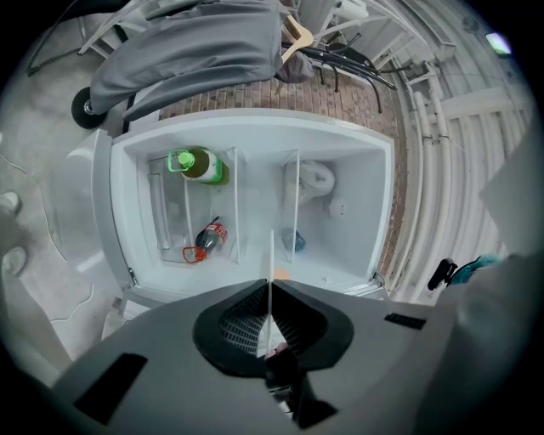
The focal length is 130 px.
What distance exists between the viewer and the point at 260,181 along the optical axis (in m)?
0.670

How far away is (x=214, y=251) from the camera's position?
0.466 m

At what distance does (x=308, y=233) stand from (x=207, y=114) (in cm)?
70.3

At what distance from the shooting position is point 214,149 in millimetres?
384

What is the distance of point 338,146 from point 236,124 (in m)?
0.286

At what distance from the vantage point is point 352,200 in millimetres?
421

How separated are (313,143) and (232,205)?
0.491 m

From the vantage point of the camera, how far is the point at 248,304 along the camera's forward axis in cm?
7.4

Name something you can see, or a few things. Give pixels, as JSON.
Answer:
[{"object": "plate", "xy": [270, 260]}]

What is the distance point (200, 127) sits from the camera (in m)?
0.225

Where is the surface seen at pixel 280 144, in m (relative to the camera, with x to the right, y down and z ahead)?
(0.031, -0.219, 0.357)

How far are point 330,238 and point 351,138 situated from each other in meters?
0.439

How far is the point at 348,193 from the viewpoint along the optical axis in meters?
0.435

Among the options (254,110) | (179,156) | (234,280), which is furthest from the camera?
(234,280)

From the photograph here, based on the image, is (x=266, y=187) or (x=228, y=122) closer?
(x=228, y=122)

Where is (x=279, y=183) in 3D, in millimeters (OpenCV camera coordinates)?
(51, -180, 682)

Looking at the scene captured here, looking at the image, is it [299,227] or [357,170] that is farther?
[299,227]

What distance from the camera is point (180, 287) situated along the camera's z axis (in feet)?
1.034
